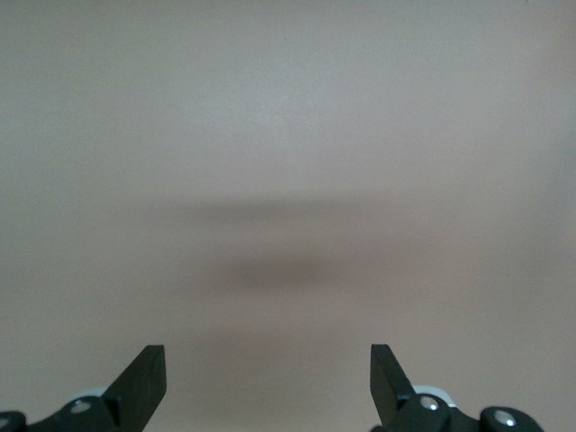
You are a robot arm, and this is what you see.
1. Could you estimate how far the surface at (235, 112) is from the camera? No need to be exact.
17in
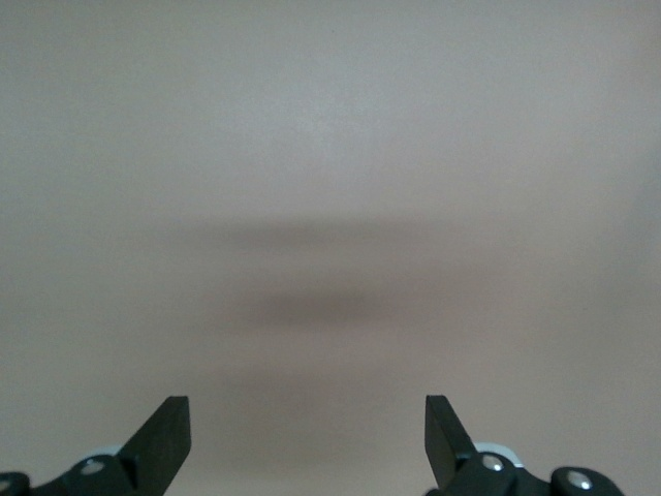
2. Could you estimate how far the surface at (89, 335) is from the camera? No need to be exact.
18in
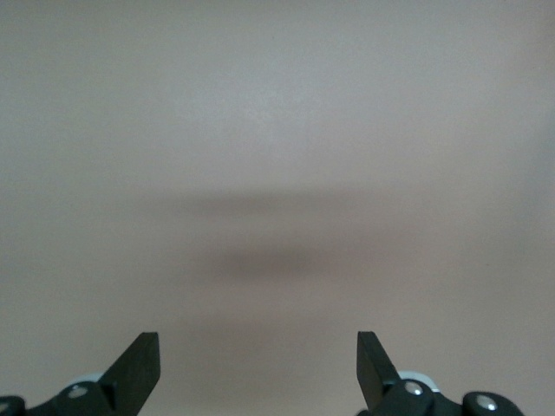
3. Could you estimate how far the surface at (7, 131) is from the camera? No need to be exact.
17in
